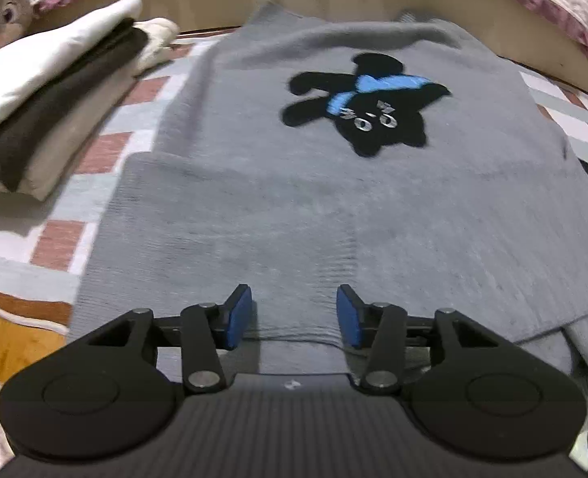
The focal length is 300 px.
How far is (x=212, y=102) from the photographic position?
0.317 m

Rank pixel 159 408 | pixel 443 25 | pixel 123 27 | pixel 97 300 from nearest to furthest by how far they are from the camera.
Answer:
pixel 159 408, pixel 97 300, pixel 123 27, pixel 443 25

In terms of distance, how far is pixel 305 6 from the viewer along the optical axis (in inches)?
17.13

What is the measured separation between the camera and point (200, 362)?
6.9 cm

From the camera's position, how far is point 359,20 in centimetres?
44.7

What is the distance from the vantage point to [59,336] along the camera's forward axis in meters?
0.184

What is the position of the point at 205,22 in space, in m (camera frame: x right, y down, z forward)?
(-0.178, -0.433, 0.472)

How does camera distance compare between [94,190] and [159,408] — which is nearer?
[159,408]

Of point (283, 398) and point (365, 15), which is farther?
point (365, 15)

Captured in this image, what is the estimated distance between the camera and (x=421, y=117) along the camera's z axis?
0.286 metres

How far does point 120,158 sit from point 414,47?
436mm

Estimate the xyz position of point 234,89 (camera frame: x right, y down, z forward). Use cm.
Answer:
(-7.2, -18.0, 32.9)

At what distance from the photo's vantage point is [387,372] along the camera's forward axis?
64 millimetres

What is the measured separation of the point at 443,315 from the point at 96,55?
0.454 m

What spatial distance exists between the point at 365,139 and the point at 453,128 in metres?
0.108

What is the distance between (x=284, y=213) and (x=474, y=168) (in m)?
0.194

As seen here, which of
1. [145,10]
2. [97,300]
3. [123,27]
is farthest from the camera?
[145,10]

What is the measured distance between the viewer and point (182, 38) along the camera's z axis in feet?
1.518

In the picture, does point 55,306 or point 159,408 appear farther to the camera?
point 55,306

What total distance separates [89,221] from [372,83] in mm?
350

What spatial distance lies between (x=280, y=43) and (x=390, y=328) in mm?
399

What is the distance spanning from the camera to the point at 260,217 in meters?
0.226

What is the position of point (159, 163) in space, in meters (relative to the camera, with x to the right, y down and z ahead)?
(-0.117, -0.065, 0.239)
